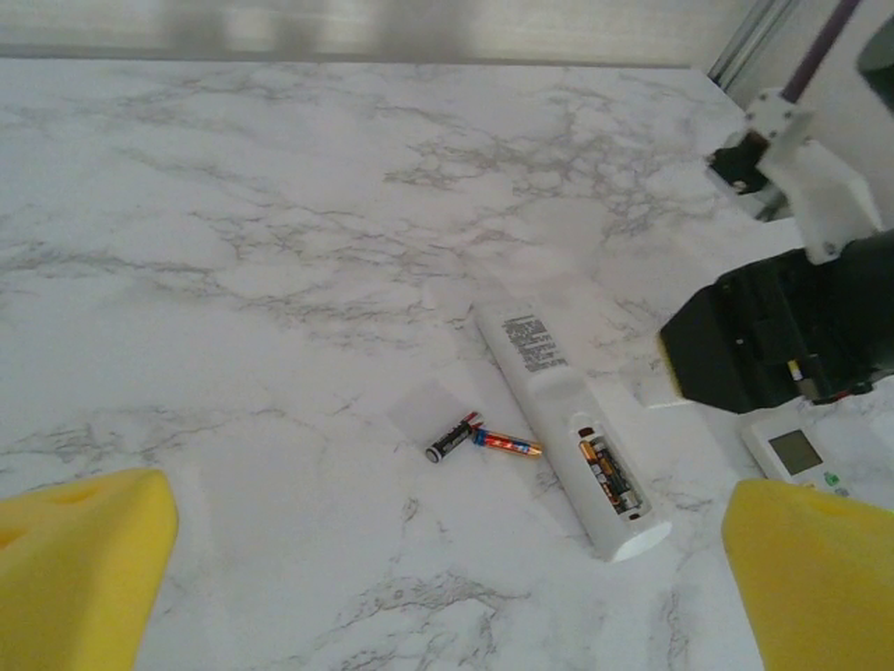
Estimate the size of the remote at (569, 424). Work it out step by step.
Actual size ≈ 17.6 cm
Opposite edges: (504, 305), (640, 552)
Size in pixels = √((640 − 504)² + (552 − 305)²) = 282 px
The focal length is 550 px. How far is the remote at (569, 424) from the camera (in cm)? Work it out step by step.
Distance = focal length × actual size / size in pixels = 550 × 17.6 / 282 = 34.3 cm
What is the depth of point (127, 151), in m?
0.396
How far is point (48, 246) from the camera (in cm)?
33.4
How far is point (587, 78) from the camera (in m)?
0.660
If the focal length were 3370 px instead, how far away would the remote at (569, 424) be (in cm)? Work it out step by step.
Distance = focal length × actual size / size in pixels = 3370 × 17.6 / 282 = 210.3 cm
